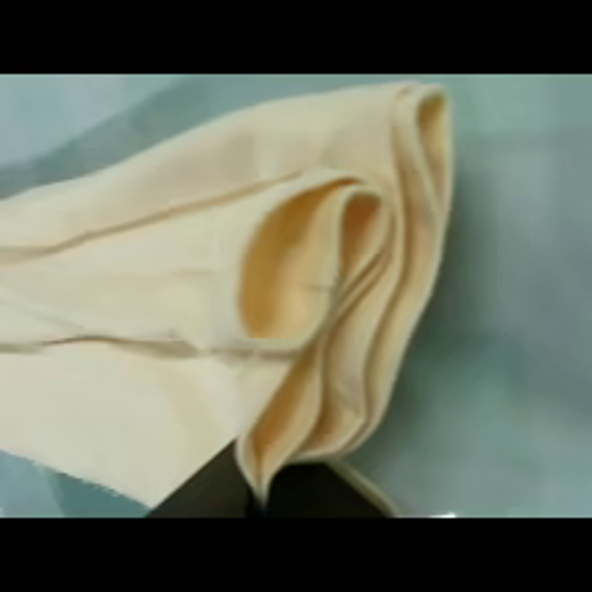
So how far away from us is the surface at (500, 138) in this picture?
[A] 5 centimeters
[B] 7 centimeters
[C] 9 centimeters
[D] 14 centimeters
D
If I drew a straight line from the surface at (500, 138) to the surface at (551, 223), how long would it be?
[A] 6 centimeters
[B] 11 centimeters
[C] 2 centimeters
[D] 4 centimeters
C
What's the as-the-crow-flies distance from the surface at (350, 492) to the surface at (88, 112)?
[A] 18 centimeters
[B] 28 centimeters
A
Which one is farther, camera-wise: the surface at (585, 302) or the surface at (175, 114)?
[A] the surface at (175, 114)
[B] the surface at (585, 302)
A
